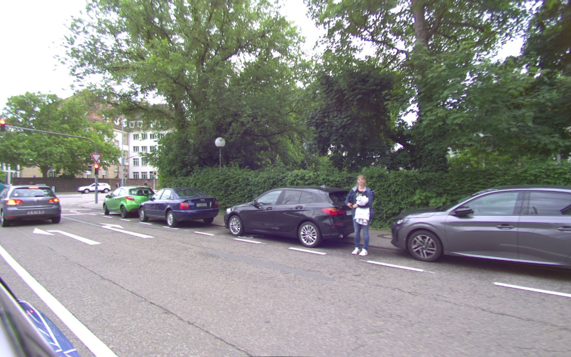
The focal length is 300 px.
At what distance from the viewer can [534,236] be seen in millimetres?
4719

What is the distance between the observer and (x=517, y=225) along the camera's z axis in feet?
16.0

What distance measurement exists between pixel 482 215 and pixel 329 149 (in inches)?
327

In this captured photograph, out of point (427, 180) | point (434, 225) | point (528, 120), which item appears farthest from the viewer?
point (427, 180)

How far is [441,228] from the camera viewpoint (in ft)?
18.4

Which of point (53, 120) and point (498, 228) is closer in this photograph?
point (498, 228)

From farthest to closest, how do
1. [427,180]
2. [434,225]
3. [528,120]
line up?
[427,180] > [528,120] > [434,225]

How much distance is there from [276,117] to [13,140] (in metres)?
48.8

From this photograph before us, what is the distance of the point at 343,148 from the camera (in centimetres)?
1186

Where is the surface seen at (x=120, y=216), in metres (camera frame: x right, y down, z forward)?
(-7.53, 1.75, 13.91)

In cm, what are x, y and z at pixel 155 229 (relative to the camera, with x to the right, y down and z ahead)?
(-442, 177, 1040)

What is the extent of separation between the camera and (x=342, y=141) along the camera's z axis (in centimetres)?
1024

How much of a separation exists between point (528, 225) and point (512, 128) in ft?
12.2

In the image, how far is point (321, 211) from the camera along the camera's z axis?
6.87m

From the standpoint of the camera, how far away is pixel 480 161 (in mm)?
11567

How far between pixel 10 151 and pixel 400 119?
174 feet

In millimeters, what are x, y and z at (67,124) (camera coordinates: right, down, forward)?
(-36104, -8743, 50160)

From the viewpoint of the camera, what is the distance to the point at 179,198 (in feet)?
34.8

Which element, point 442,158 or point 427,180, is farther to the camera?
point 442,158

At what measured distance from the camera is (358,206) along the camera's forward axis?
6.26 meters

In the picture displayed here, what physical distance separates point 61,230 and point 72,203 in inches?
754

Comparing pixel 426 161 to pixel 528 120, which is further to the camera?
pixel 426 161

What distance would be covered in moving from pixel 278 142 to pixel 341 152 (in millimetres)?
8069
